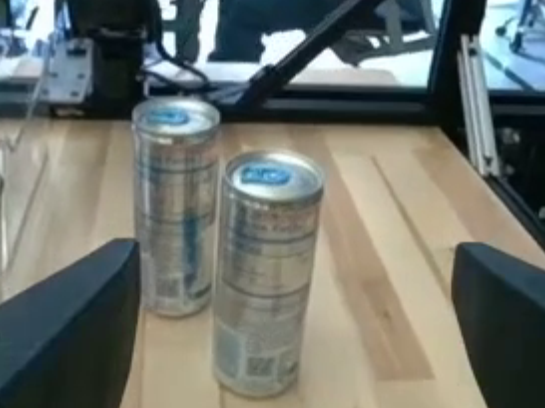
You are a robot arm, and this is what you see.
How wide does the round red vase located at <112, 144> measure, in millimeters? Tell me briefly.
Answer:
I can't spot any round red vase.
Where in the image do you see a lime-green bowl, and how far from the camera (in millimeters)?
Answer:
There isn't a lime-green bowl in this view.
